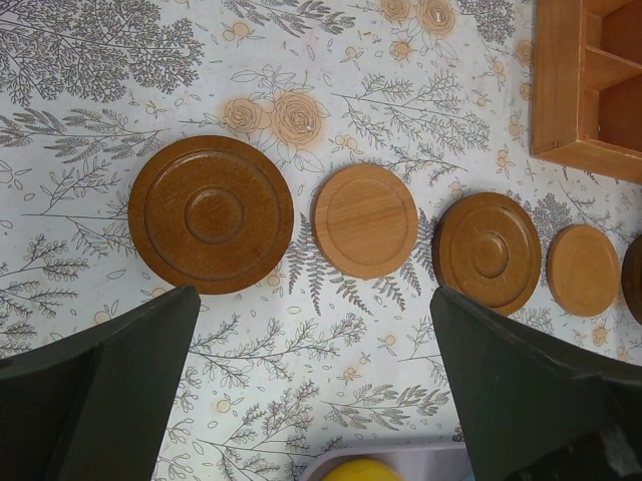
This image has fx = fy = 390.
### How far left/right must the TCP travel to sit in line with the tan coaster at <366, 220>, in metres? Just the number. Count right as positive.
+0.038

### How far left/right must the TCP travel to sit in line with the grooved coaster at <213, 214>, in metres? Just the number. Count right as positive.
-0.071

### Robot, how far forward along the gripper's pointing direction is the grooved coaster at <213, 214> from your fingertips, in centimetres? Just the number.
10.6

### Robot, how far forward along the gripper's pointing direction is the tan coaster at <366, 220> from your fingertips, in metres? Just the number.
0.128

